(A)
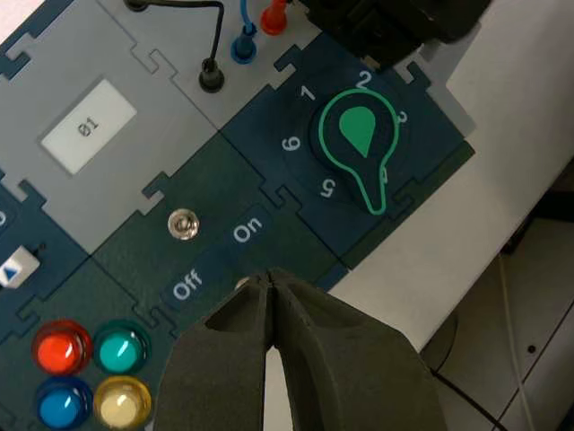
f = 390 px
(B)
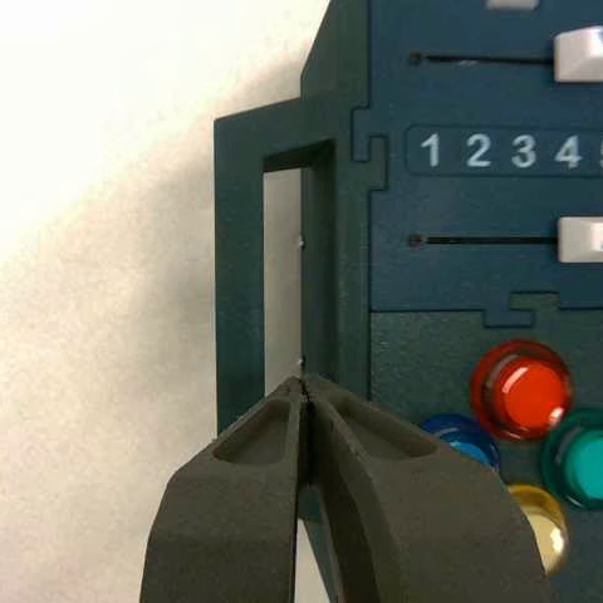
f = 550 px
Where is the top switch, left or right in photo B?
right
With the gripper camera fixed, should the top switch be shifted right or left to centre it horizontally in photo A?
right
